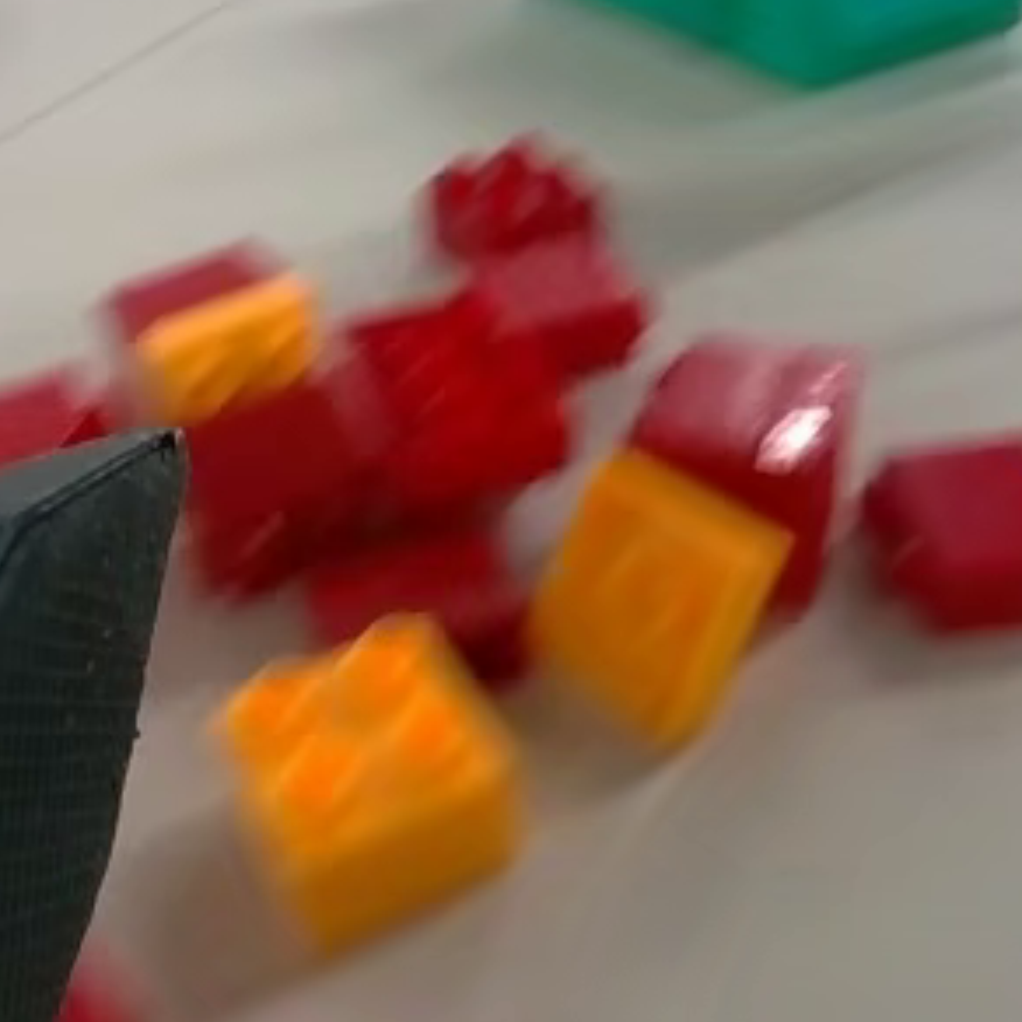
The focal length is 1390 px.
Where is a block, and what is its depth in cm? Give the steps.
Pixel: (663, 575)
Opposite edges: (598, 706), (706, 490)
Size in the image = sqrt((706 - 598)^2 + (706 - 490)^2) = 241 px
Real size ≈ 3.6 cm
Distance from the camera = focal length * real size / size in the image = 1390 * 3.6 / 241 = 20.8 cm
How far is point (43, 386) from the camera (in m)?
0.255
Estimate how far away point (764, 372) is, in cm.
23.2
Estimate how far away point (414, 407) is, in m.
0.231
